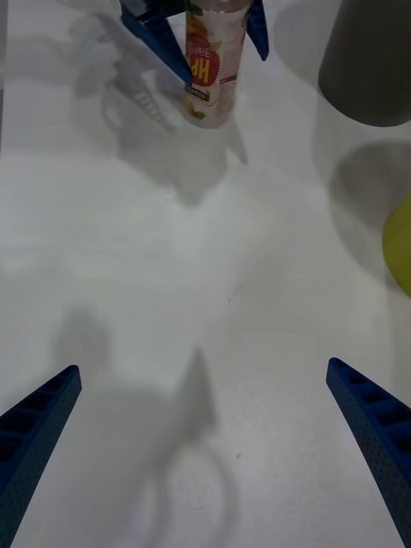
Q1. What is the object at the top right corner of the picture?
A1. A dark grey cylindrical container

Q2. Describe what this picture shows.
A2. A white surface seen between two dark blue gripper fingers, with a pink printed can or bottle held by another blue gripper at the top, and a dark grey cylinder and part of a yellow-green object on the right.

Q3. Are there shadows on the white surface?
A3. Yes, several shadows

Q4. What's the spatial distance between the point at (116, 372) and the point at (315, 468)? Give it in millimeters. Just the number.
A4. 197

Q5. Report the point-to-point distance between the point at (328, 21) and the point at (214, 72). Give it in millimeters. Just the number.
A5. 332

